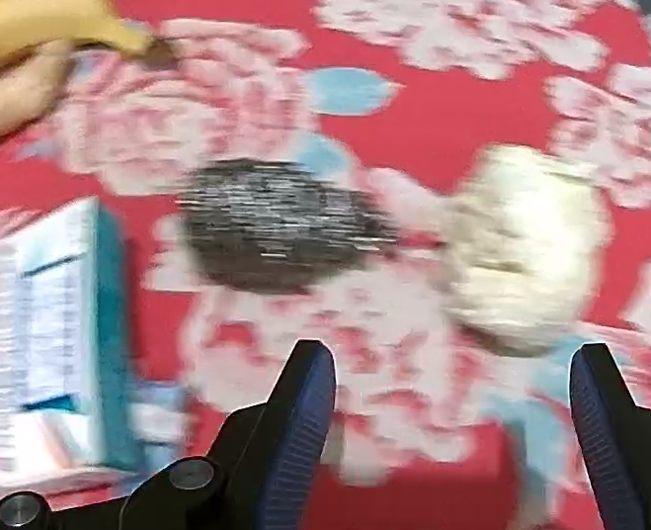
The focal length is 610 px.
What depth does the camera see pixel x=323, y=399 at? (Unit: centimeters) 12.0
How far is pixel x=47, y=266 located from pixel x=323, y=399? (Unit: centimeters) 11.6
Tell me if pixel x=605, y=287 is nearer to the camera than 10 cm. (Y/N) N
